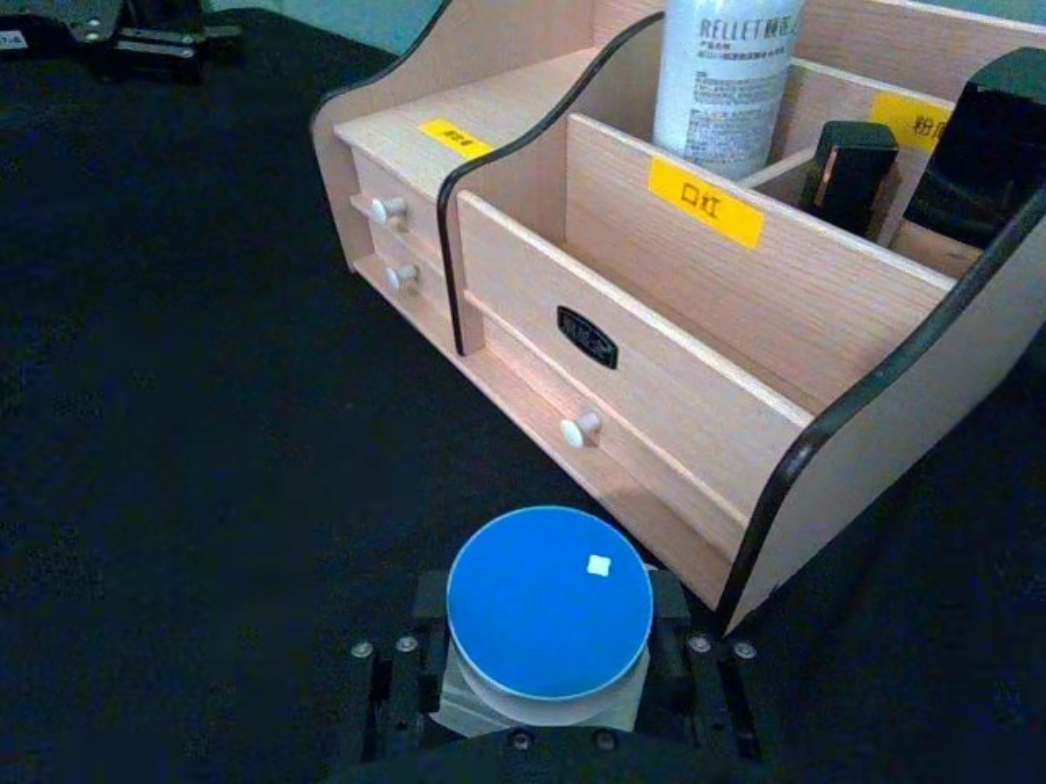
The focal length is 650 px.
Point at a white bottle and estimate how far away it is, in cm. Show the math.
Position in the image: (728, 48)
Endpoints: (661, 78), (783, 91)
Size in the image = sqrt((783 - 661)**2 + (91 - 78)**2) = 123 px
Physical size ~ 4.2 cm
Depth = focal length * physical size / size in the image = 650 * 4.2 / 123 = 22.2 cm
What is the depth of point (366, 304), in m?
0.35
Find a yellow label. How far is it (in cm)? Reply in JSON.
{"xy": [736, 219], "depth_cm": 21.6}
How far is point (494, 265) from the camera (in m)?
0.25
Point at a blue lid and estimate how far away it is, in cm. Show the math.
Position in the image: (549, 595)
Endpoints: (448, 603), (652, 603)
Size in the image = 652 - 448 = 204 px
Physical size ~ 4.6 cm
Depth = focal length * physical size / size in the image = 650 * 4.6 / 204 = 14.7 cm
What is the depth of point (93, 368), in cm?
32.0
